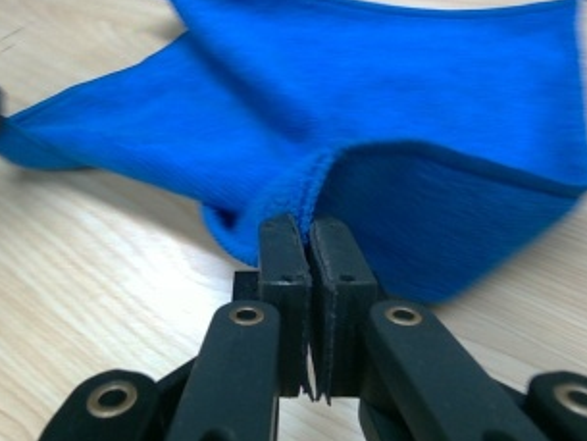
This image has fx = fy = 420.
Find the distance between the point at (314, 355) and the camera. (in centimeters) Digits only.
8.4

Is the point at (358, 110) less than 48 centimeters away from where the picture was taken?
yes

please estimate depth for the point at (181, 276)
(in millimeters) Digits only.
175

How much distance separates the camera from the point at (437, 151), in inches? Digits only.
4.7

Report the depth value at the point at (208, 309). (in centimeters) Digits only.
16.4

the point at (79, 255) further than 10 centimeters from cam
yes

